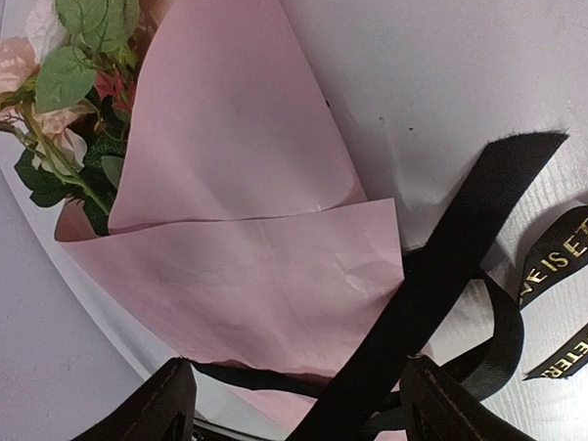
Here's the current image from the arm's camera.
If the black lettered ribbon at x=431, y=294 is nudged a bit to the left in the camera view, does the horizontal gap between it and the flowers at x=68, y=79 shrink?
yes
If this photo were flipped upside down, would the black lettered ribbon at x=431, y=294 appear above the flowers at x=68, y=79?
yes
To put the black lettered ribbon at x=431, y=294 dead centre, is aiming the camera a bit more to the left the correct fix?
no
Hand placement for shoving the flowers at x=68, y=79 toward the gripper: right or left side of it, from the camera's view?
left
